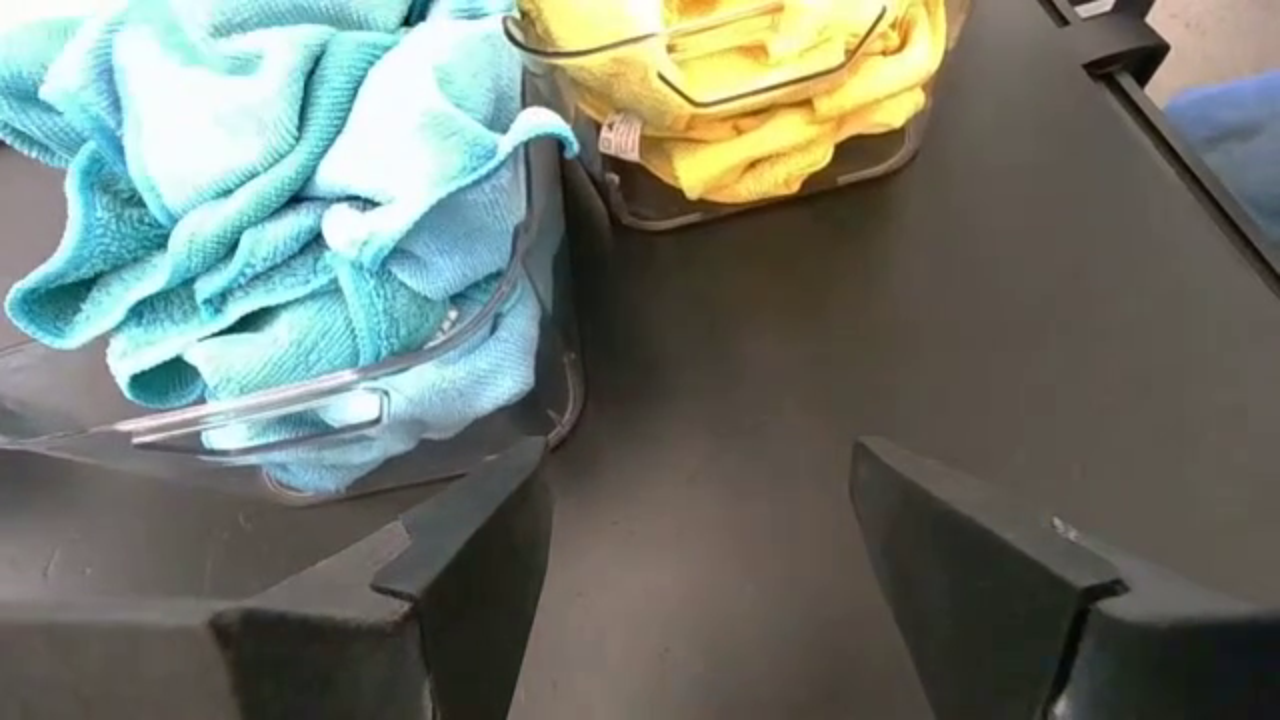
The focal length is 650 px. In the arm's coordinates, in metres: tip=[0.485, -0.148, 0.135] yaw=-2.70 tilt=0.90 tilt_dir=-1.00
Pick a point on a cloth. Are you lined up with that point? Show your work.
Cloth: at (741, 151)
Spot straight below the gripper: (736, 617)
Gap right in the picture ≈ 0.015 m
Gap up in the picture ≈ 0.163 m
Picture right, in the arm's axes = (cos(yaw), sin(yaw)) = (cos(-2.70), sin(-2.70)) = (-0.904, -0.427)
Picture up, in the arm's axes = (-sin(yaw), cos(yaw)) = (0.427, -0.904)
Move = gap right * picture right + gap up * picture up = 0.015 * (-0.904, -0.427) + 0.163 * (0.427, -0.904) = (0.056, -0.154) m
Target = tip + move = (0.485, -0.148) + (0.056, -0.154) = (0.541, -0.302) m
Length of the move = sqrt(0.056^2 + (-0.154)^2) = 0.164 m
Lined up (within 0.02 m)? 0.164 >= 0.02, so no
